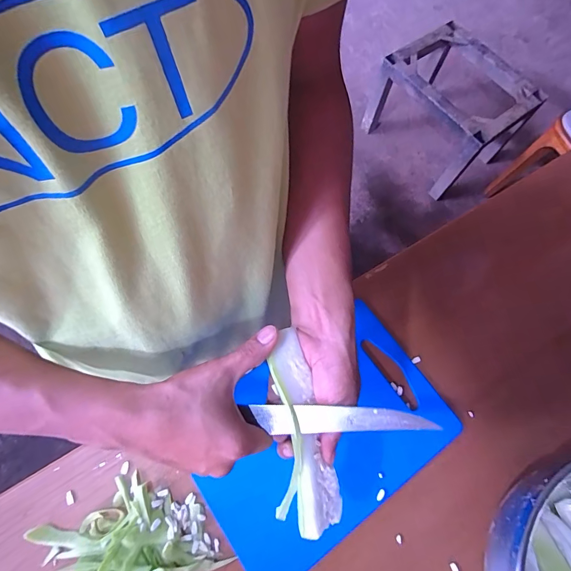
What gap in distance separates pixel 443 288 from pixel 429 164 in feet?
4.566

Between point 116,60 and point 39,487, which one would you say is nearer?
point 116,60

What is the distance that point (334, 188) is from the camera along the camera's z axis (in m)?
0.341

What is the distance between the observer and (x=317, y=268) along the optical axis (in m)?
0.344

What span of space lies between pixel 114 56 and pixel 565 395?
677 mm

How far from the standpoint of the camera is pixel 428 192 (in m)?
1.638

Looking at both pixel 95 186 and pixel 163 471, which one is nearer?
pixel 95 186

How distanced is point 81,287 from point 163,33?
168 millimetres

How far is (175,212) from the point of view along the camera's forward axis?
8.87 inches

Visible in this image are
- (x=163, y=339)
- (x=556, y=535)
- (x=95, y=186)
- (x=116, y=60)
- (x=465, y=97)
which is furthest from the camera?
(x=465, y=97)

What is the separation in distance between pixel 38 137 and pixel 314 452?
1.017ft

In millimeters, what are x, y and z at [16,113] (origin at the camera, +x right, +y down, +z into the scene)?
(-107, -69, 150)

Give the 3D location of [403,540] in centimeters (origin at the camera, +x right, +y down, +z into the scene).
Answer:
(15.3, 33.0, 49.0)

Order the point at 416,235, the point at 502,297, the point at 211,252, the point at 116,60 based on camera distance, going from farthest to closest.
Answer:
the point at 416,235 > the point at 502,297 > the point at 211,252 > the point at 116,60

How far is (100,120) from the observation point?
0.173 m

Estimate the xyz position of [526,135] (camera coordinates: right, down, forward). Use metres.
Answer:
(1.121, -0.699, 1.757)

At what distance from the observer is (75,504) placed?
0.472m

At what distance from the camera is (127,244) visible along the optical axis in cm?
22.9

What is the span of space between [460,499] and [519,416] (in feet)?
0.481

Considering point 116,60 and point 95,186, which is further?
point 95,186

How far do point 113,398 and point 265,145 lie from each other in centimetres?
21.9

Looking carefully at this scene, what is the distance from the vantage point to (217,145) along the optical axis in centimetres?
20.9

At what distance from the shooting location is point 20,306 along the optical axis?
247 millimetres
